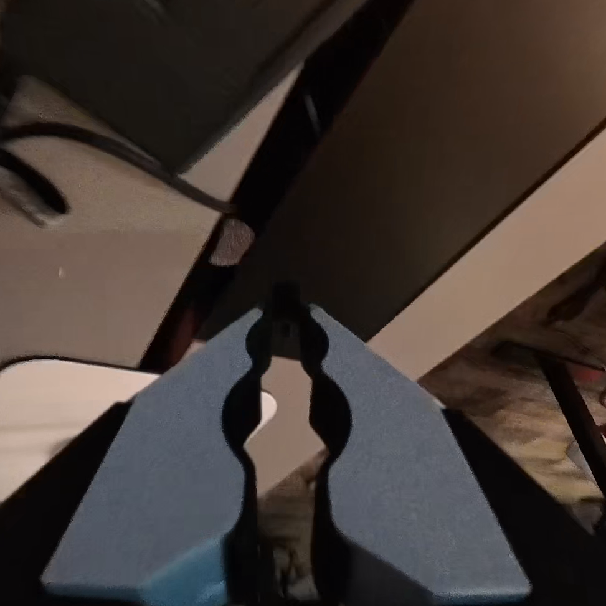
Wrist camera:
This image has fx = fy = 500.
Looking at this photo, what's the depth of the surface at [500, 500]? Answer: 7.4 centimeters.
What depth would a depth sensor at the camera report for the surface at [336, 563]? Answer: 6.8 centimeters.
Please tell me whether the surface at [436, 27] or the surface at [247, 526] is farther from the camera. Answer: The surface at [436, 27].
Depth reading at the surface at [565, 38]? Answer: 17.3 centimeters.
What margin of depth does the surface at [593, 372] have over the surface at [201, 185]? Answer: 174.0 centimeters.
